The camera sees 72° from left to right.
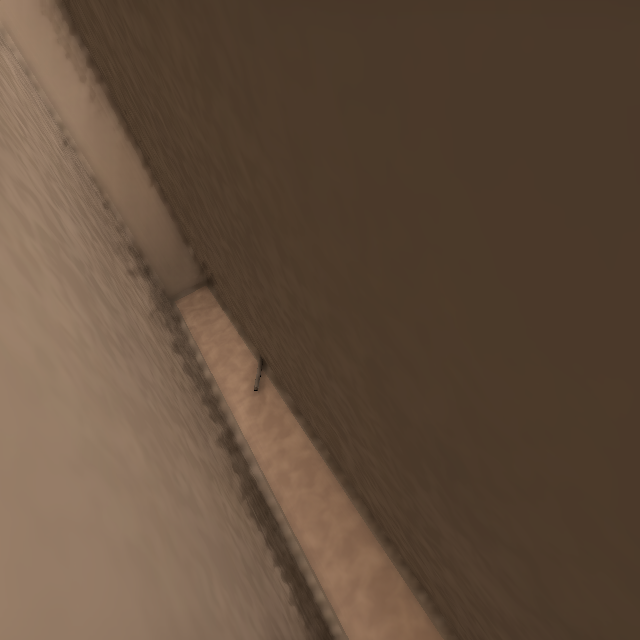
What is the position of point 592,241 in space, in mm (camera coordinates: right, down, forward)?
(74, -21, 118)

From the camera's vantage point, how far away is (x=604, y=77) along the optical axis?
9.5cm

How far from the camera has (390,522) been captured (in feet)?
2.43

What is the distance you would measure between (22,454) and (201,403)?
2.248 ft

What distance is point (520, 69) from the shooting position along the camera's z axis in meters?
0.11

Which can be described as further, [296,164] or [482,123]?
[296,164]

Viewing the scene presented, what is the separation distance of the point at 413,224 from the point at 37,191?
17.26 inches

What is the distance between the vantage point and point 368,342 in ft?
1.11

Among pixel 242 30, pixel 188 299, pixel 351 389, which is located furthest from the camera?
pixel 188 299

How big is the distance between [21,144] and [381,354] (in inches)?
19.95

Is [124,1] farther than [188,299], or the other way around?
[188,299]

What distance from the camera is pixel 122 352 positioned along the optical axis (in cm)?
41.8

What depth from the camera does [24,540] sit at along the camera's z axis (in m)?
0.14

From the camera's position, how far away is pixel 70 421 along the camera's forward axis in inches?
8.56

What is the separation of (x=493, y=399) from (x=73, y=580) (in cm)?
18.6

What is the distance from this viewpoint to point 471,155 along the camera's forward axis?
0.464 ft

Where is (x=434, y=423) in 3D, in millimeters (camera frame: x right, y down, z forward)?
(79, 71, 300)

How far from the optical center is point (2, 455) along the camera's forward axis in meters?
0.15

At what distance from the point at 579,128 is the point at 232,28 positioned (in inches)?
9.05

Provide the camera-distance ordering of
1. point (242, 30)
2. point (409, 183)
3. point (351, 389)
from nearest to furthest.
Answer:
point (409, 183), point (242, 30), point (351, 389)

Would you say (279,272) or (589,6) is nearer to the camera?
(589,6)

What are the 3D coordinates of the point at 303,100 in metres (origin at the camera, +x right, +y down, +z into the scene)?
(-0.009, -0.114, 0.226)

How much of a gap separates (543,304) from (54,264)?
36.3 centimetres
